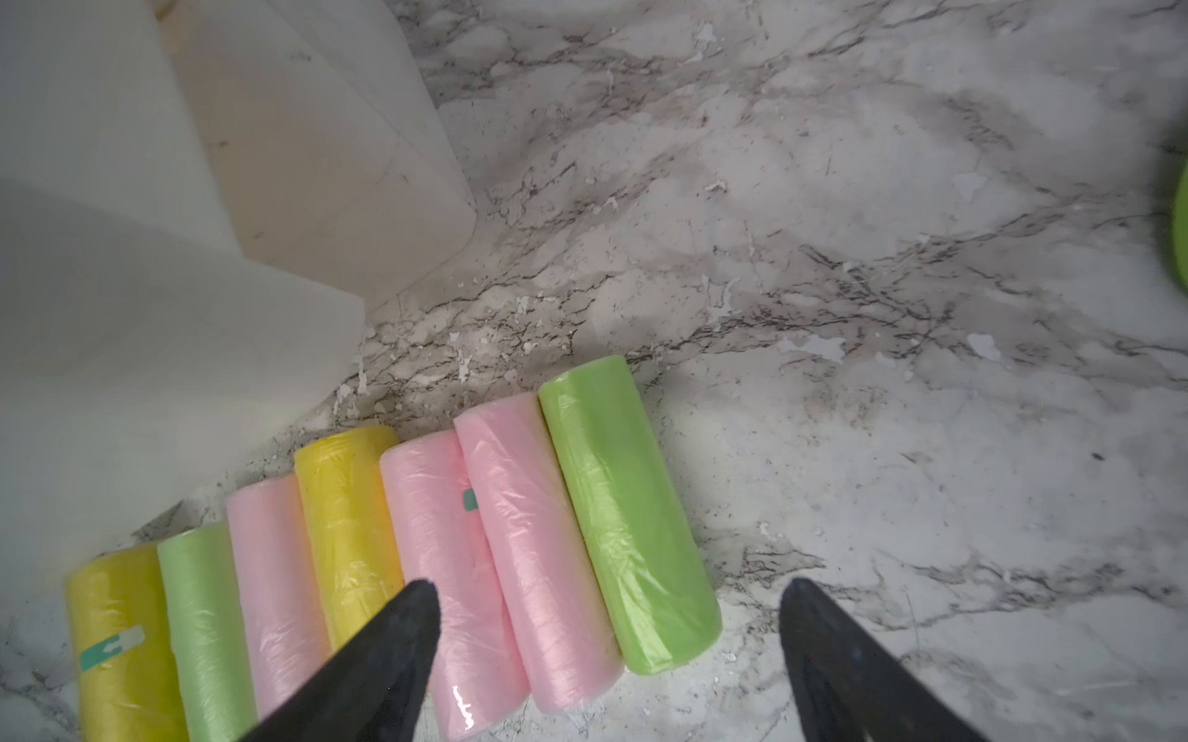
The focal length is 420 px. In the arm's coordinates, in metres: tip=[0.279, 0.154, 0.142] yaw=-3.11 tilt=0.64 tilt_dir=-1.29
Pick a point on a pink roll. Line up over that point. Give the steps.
Pink roll: pixel (533, 545)
Spot straight below the gripper: (636, 525)
Offset right in the image ≈ -0.047 m
Offset up in the image ≈ -0.011 m
Image right, in the arm's axes = (cos(yaw), sin(yaw)) = (cos(-3.11), sin(-3.11)) = (-1.000, -0.032)
Image up, in the arm's axes = (-sin(yaw), cos(yaw)) = (0.032, -1.000)
Move = offset right * image right + offset up * image up = -0.047 * (-1.000, -0.032) + (-0.011) * (0.032, -1.000) = (0.047, 0.013) m
Target = tip + move = (0.279, 0.154) + (0.047, 0.013) = (0.326, 0.167) m
Distance to move = sqrt(0.047^2 + 0.013^2) = 0.049 m
Lined up before the move (within 0.02 m)? 0.049 >= 0.02, so no
